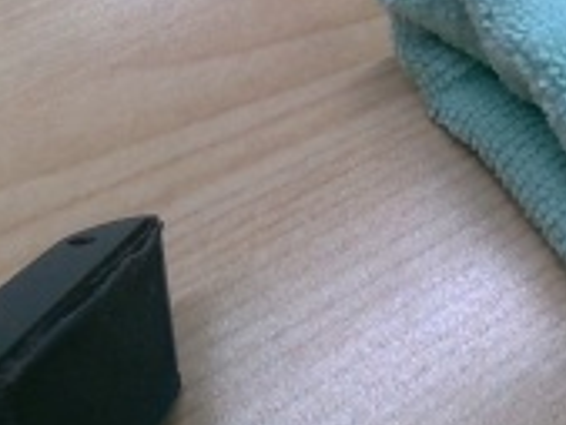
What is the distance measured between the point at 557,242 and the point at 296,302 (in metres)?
0.040

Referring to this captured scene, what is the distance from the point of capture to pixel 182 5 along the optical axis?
13.9 centimetres

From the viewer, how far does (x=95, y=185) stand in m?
0.122

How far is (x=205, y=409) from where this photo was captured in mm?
102

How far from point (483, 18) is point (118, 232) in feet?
0.173

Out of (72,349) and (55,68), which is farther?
(55,68)

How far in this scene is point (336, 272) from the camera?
0.109 metres

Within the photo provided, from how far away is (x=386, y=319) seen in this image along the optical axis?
0.105 m

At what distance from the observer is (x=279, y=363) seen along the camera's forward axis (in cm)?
10.4

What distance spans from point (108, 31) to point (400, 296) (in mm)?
71

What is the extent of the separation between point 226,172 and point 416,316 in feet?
0.127

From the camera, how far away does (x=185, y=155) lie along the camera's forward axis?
0.123 meters

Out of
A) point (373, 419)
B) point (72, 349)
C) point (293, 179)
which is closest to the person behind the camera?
point (72, 349)

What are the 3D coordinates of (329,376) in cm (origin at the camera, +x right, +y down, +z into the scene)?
(0.7, 2.3, 10.2)

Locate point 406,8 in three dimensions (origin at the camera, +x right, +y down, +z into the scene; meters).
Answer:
(0.018, -0.029, 0.105)

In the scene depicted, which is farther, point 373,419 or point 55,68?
point 55,68

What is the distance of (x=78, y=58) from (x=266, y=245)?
0.049 metres

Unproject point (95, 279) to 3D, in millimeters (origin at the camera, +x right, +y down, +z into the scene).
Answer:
(-19, 7, 80)

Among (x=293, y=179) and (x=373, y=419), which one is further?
(x=293, y=179)

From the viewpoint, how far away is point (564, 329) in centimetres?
10.0

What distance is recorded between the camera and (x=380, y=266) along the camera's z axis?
109 mm

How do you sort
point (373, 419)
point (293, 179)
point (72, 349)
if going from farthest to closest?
point (293, 179) → point (373, 419) → point (72, 349)

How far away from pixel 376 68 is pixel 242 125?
2.5 centimetres
